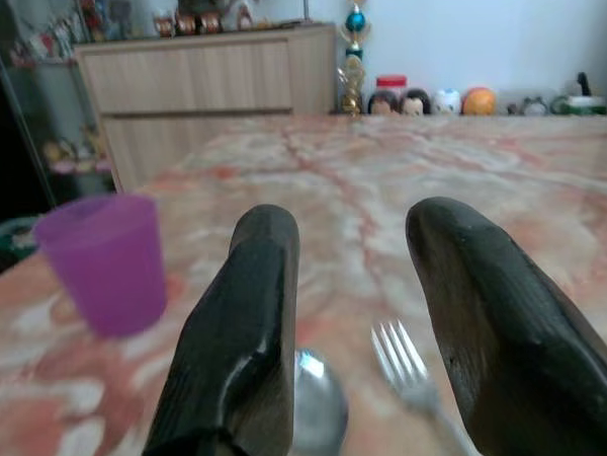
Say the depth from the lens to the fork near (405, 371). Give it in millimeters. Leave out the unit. 235
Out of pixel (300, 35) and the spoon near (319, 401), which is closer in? spoon near (319, 401)
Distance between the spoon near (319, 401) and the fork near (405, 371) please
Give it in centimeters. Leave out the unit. 6.0
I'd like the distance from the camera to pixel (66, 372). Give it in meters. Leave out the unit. 0.253
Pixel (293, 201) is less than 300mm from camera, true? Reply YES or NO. NO.
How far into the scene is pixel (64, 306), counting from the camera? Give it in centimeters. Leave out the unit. 31.5
